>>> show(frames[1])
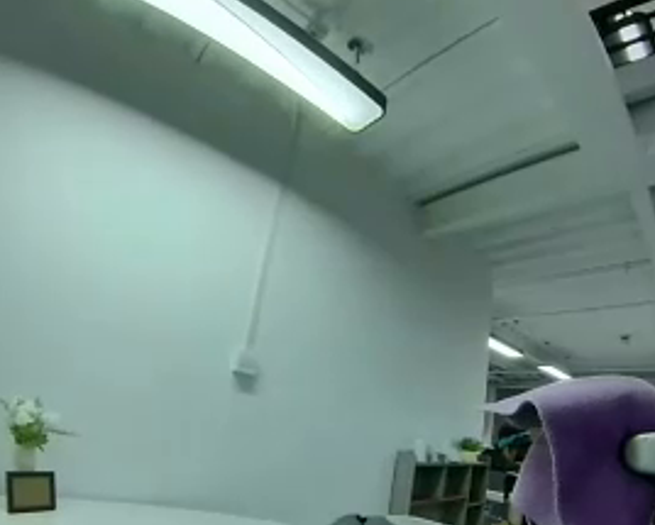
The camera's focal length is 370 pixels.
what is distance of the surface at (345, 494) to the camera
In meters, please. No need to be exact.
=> 1.6 metres, roughly.
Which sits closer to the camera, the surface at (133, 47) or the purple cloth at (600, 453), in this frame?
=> The purple cloth at (600, 453), it seems.
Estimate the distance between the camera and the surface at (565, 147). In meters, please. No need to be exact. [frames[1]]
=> 1.7 metres or so.
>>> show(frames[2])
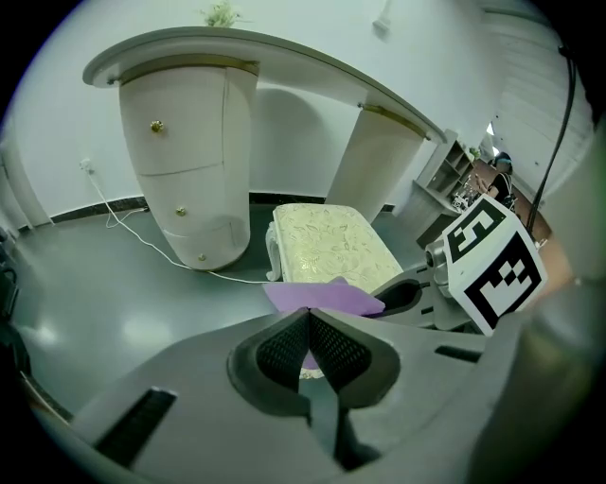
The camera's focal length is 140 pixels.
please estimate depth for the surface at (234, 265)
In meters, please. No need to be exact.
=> It's about 0.6 metres away.
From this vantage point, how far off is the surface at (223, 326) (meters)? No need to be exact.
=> That's 0.5 metres.
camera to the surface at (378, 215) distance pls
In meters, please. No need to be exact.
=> Its depth is about 1.3 metres.
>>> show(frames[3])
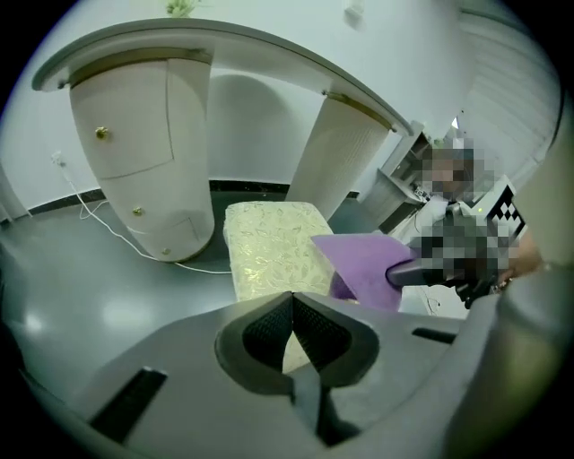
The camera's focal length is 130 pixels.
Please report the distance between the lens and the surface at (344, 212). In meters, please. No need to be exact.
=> Its depth is about 1.2 metres.
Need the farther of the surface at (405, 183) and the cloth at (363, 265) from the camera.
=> I think the surface at (405, 183).
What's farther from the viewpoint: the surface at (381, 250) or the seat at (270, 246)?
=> The seat at (270, 246), it's more distant.
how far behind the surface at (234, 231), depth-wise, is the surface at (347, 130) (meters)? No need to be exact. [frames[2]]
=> 0.2 metres.
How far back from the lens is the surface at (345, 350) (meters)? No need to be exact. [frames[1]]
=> Maybe 1.8 metres.
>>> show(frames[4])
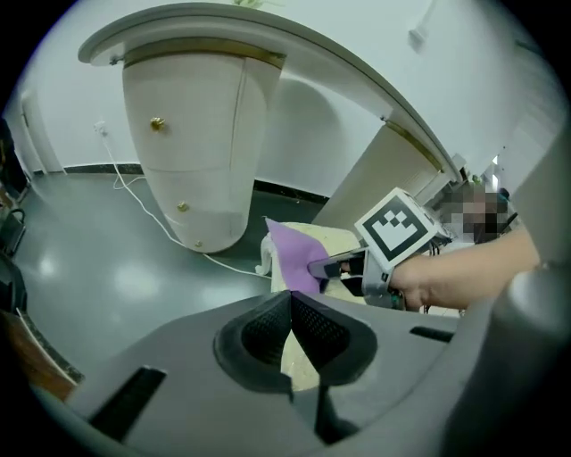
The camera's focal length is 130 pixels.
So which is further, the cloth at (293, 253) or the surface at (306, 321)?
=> The more distant is the cloth at (293, 253).
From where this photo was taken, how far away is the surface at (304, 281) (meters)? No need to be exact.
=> The camera is 0.2 metres from the surface at (304, 281).
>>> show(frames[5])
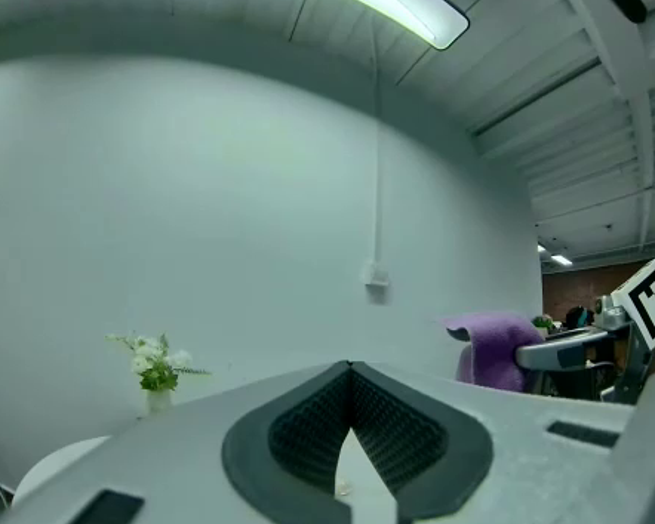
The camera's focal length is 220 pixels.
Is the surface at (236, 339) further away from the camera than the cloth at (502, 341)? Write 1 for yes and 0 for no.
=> 1
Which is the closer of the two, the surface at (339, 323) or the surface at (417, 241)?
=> It looks like the surface at (339, 323) is nearer.
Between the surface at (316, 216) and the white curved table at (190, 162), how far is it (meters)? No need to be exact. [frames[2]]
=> Just about 0.3 metres.
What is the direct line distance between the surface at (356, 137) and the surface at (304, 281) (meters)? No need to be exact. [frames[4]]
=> Best guess: 0.9 metres.
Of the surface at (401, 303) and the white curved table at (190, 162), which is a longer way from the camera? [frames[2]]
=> The white curved table at (190, 162).
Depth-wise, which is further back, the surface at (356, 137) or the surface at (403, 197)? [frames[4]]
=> The surface at (356, 137), I'd say.
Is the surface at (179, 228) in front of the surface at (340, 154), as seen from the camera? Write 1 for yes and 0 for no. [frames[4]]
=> 1
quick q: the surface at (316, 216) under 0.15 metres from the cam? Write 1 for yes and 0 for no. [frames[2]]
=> 0
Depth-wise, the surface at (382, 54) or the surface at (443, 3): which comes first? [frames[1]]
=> The surface at (443, 3) is closer.
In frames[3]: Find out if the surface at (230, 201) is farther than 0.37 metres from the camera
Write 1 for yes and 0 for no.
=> 1
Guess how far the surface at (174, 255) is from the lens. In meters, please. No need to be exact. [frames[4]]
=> Depth: 0.5 metres.
